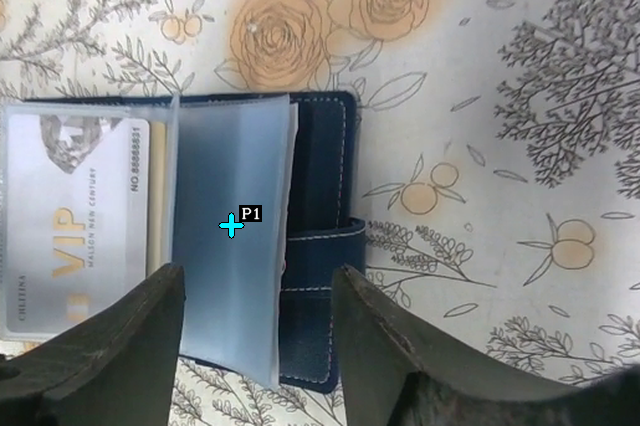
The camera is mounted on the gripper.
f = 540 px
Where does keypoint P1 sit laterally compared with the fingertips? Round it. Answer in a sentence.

It's 1 centimetre left.

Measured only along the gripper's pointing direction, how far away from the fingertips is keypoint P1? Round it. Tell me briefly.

Roughly 4 centimetres.

